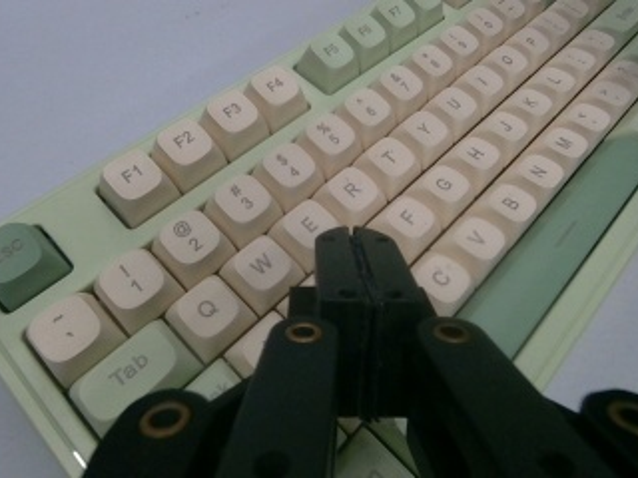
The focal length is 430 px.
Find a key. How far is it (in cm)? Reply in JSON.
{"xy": [74, 333], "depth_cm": 10.5}
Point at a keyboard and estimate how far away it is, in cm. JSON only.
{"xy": [485, 126], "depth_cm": 15.5}
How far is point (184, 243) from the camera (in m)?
0.119
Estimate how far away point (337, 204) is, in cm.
13.3
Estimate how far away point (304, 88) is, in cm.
16.2
